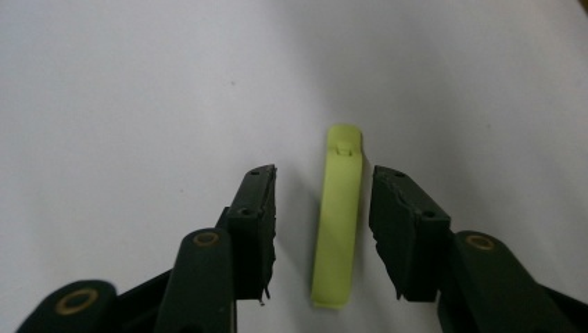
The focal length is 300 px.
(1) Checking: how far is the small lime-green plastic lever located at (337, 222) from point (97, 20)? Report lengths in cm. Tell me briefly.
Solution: Looks like 13.3 centimeters.
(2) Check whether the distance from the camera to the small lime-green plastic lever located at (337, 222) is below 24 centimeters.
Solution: Yes.
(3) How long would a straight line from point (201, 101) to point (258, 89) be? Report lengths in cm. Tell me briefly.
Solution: 2.4 centimeters
